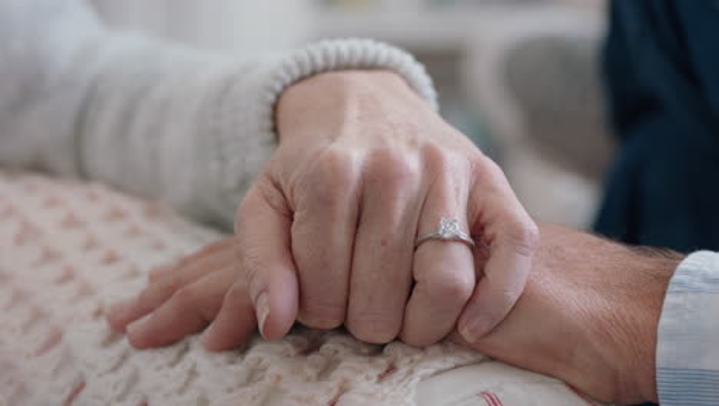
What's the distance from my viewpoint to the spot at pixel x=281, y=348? about 37.3 cm
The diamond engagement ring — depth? about 36.3 cm
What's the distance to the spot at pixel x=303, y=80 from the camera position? about 46.9 cm
